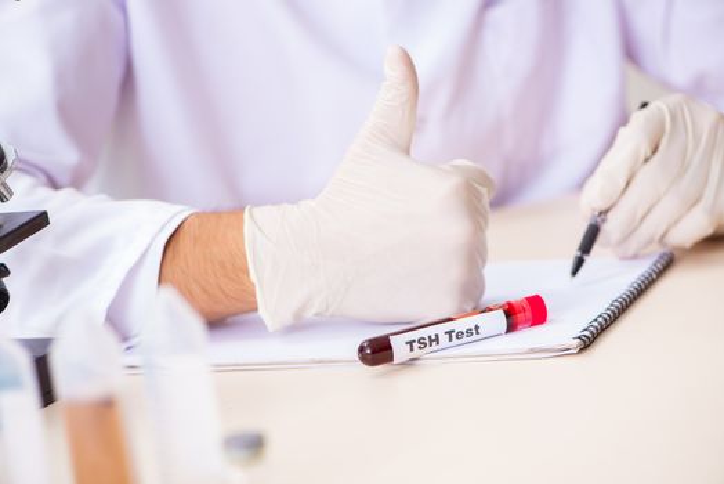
the blood sample tube at (x=453, y=331) physical width:
0.5 inches
width of the white latex glove at (x=375, y=227) in scene:
3.2 inches
the white label on tube at (x=446, y=335) est. width:
0.4 inches
length estimate for the white label on tube at (x=446, y=335):
2.0 inches
distance camera to the black pen at (x=592, y=233):
32.7 inches
